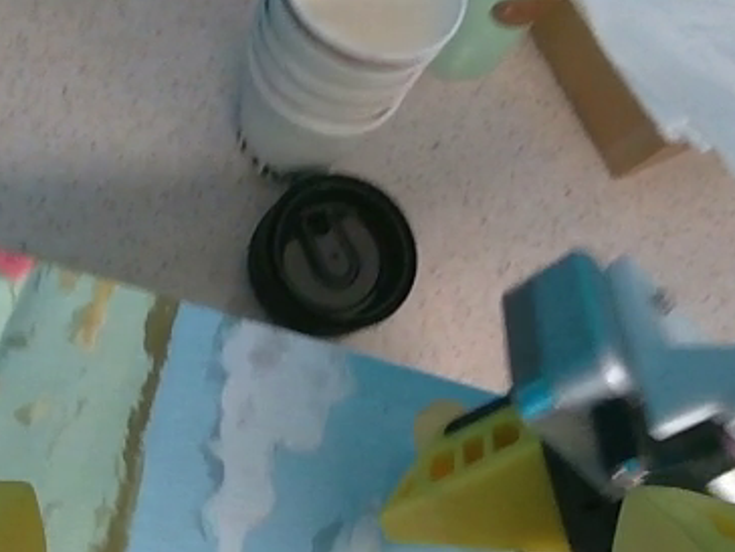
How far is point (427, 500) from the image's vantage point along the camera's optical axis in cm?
24.9

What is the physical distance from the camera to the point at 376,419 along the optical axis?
309 mm

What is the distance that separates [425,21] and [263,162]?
13.9 cm

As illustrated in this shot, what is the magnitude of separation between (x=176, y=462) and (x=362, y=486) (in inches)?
2.74

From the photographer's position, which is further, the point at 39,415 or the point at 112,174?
the point at 112,174

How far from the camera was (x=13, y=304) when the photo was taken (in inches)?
12.28

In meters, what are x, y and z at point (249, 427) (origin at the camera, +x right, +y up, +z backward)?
(-0.045, -0.057, -0.301)

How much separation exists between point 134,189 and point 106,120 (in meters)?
0.05

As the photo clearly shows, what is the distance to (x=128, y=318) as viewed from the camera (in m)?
0.32

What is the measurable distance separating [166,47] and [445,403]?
0.31 m

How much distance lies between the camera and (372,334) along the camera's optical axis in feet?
1.60

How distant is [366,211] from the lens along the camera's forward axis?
455mm

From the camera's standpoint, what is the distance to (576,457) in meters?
0.17

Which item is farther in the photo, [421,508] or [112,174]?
[112,174]

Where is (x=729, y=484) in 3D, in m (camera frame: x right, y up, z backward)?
(0.070, -0.040, -0.158)

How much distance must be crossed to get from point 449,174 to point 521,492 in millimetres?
323

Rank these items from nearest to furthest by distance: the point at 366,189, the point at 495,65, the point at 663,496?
the point at 663,496
the point at 366,189
the point at 495,65

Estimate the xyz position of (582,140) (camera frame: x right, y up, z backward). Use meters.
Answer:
(0.157, 0.100, -0.584)

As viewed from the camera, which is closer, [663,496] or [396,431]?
[663,496]

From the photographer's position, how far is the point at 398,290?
44.7 centimetres

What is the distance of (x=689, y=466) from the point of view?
15.7 cm

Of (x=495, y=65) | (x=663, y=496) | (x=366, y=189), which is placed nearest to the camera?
(x=663, y=496)
